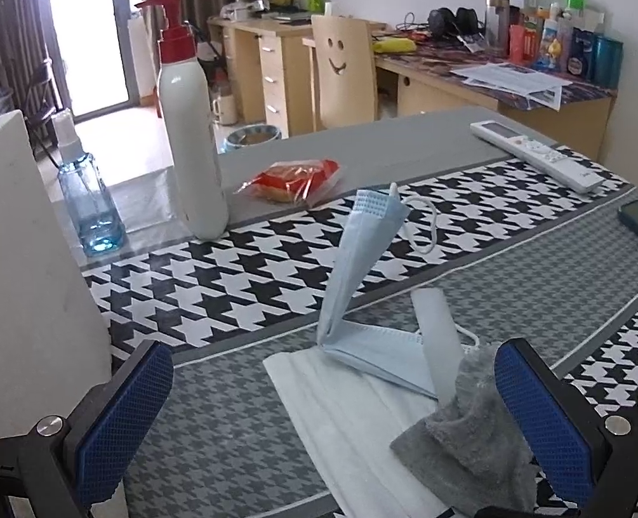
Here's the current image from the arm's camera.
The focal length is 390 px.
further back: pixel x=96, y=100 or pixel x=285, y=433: pixel x=96, y=100
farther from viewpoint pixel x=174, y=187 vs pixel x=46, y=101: pixel x=46, y=101
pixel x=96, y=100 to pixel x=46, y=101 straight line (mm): 883
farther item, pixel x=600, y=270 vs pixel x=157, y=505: pixel x=600, y=270
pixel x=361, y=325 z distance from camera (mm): 241
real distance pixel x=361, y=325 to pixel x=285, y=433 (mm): 83
